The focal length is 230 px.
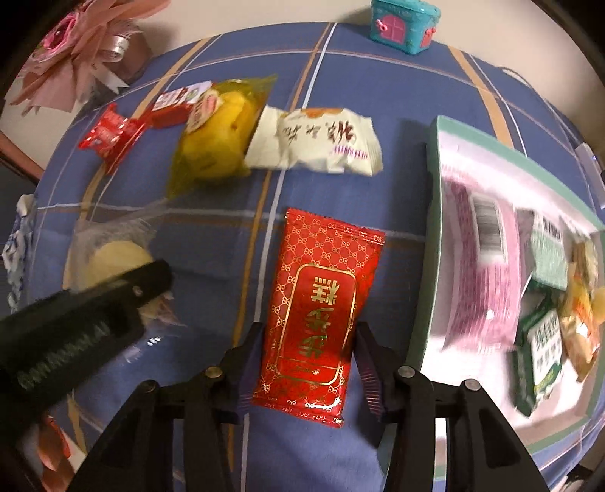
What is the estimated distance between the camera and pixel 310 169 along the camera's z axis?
0.494ft

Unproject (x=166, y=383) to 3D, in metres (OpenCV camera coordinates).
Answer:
(-0.098, 0.082, 0.127)

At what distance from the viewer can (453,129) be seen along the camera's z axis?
12.6cm

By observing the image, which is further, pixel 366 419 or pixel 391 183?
pixel 391 183

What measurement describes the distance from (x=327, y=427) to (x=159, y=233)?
0.179 meters

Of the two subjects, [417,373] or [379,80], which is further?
[379,80]

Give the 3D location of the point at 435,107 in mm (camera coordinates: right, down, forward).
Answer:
(123, -151, 158)

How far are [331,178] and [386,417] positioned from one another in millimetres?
139

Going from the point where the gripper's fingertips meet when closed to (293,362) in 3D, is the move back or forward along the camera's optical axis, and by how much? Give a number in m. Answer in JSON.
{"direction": "back", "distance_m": 0.020}

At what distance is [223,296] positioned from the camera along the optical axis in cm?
13.7

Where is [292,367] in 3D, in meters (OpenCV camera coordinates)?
(-0.007, 0.051, 0.109)

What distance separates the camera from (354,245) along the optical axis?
0.421ft

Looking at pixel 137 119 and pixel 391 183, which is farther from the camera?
pixel 137 119

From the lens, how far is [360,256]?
0.416 feet

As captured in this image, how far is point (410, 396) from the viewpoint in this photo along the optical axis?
0.061 metres

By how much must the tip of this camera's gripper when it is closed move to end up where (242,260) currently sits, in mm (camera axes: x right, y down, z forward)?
(-41, -40, 12)

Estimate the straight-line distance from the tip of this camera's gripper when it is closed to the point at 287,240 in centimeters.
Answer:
5.2

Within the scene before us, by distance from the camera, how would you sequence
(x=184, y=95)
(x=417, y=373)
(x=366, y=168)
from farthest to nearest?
(x=184, y=95), (x=366, y=168), (x=417, y=373)

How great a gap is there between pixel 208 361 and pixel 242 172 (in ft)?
0.400

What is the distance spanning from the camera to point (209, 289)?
13.9 centimetres

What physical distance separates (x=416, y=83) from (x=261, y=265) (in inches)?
9.48

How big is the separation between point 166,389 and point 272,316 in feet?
0.212

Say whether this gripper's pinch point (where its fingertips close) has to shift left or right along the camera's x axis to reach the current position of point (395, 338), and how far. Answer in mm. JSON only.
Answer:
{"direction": "right", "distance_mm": 51}

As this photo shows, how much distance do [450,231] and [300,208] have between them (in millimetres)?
101

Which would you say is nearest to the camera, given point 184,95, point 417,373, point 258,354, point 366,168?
point 417,373

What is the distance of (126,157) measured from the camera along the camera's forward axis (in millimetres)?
179

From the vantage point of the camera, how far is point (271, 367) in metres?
0.109
